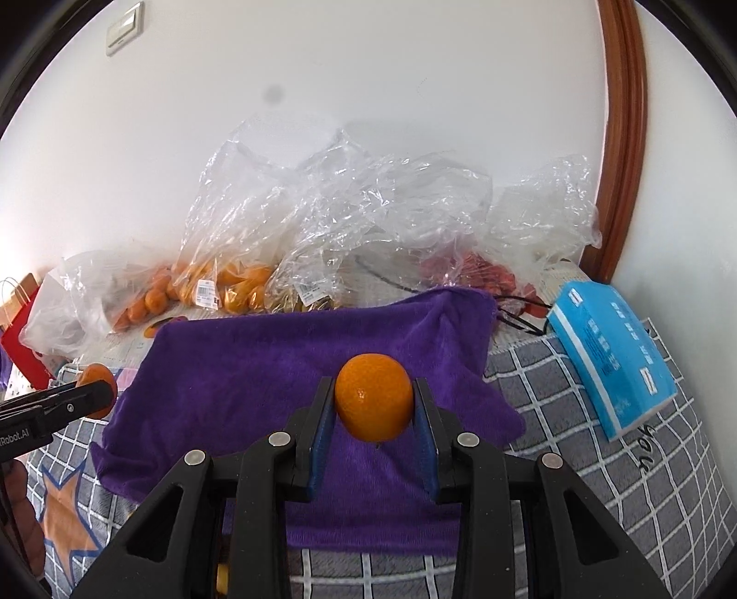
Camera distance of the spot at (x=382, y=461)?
18.8 cm.
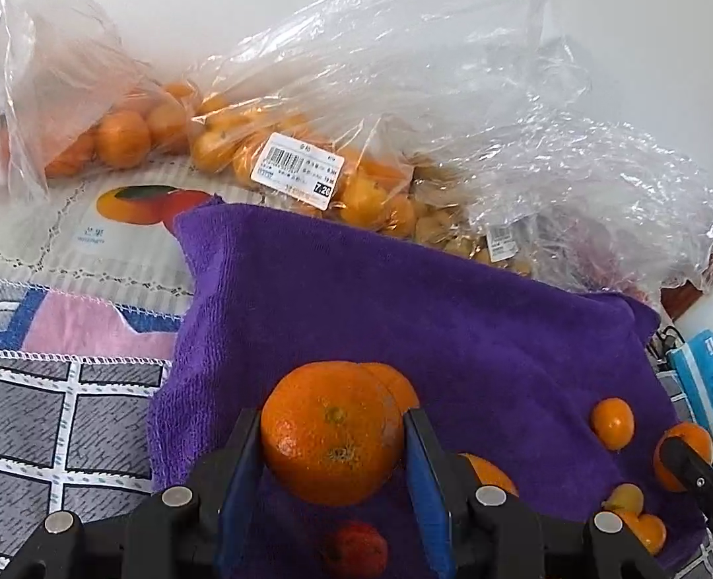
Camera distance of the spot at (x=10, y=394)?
11.7 cm.
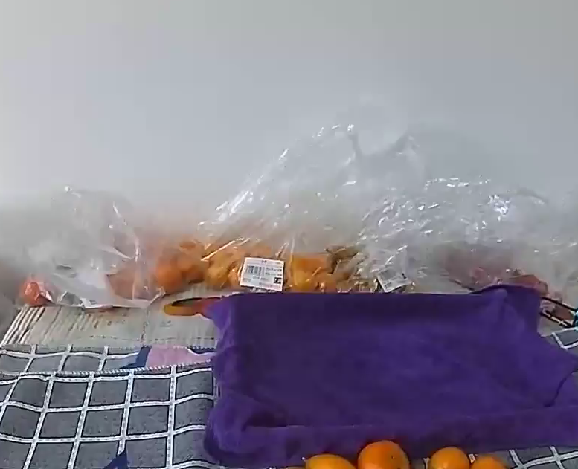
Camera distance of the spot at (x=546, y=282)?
59.0 cm.
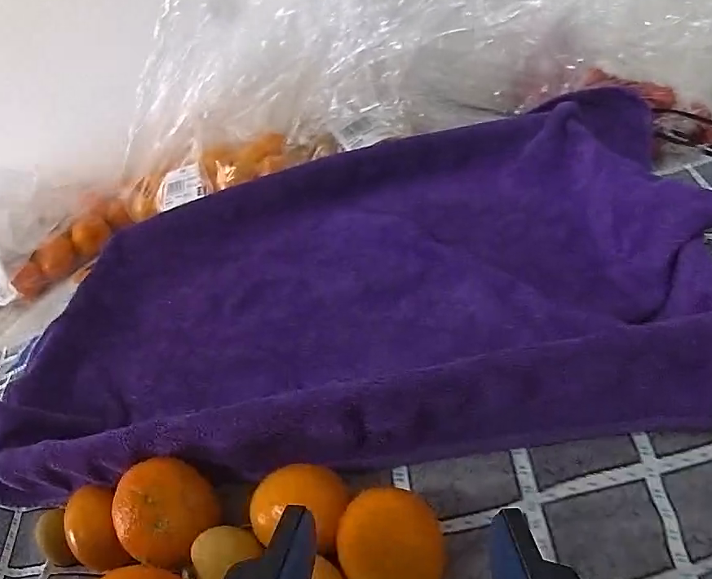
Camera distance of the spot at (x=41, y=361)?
24.5 cm.
